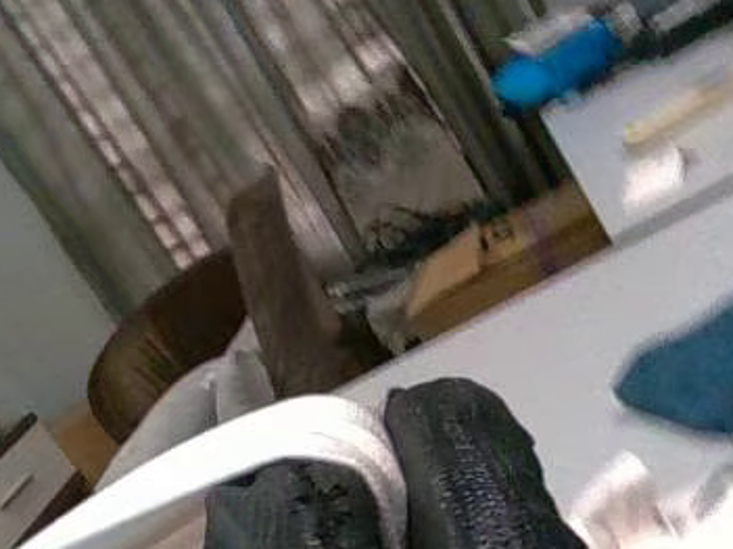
1. Which one is more in the foreground, the surface at <587, 184> or the surface at <278, 451>?
surface at <278, 451>
2. Find the distance between the surface at <721, 178> and the camera. Give it in cm. A rough figure will do. Digits only.
71
3. Is the surface at <326, 470> less than 3.1 cm away from where the picture was taken? (yes/no)
no
